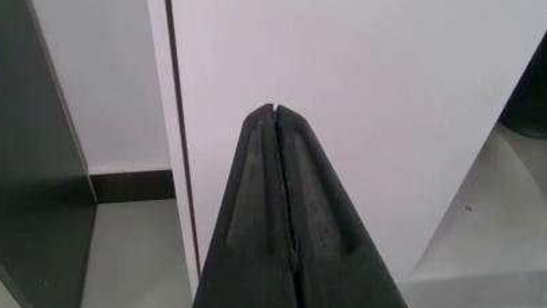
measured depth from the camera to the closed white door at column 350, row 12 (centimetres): 24.3
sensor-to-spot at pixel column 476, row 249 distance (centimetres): 52.8
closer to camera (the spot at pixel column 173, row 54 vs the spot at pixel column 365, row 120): spot at pixel column 173, row 54
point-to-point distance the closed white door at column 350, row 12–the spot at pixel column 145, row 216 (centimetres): 51.5
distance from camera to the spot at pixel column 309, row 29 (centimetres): 24.6
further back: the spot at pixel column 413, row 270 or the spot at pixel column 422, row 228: spot at pixel column 413, row 270
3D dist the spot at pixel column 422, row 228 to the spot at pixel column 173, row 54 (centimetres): 28.8
